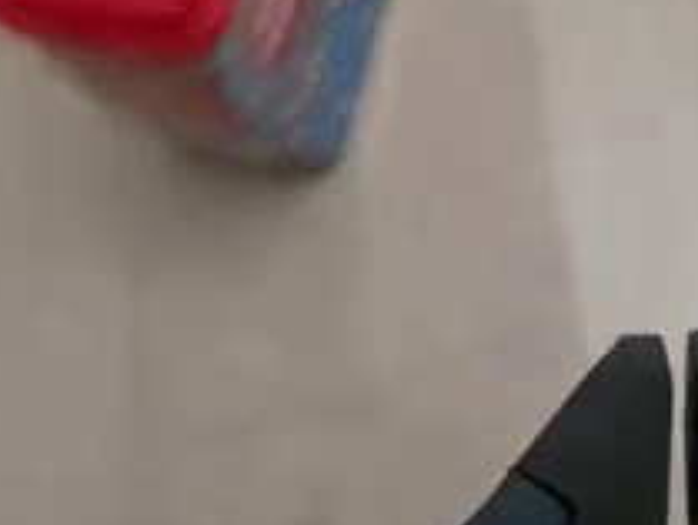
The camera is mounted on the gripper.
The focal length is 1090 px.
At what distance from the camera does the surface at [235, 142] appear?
around 241 mm
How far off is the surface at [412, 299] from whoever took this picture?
around 251 mm
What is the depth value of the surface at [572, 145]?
around 248 mm
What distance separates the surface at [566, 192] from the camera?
around 246 mm
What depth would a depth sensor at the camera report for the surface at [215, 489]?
around 255 mm
